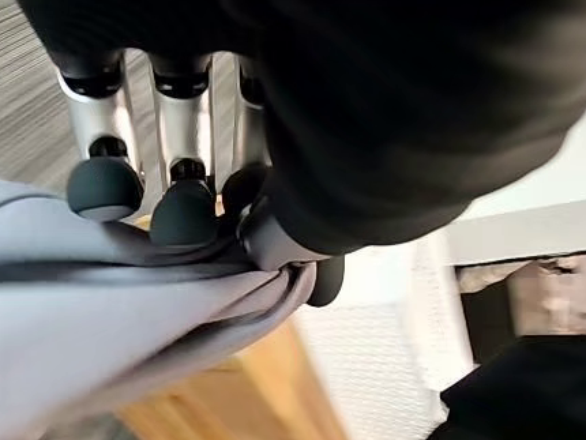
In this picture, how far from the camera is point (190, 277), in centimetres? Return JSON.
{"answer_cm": 12.5}
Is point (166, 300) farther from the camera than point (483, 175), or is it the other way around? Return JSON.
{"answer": "point (166, 300)"}
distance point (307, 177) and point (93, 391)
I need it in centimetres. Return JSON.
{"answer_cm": 9.2}
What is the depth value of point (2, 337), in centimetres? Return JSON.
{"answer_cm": 10.9}
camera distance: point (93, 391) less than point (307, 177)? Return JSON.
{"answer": false}
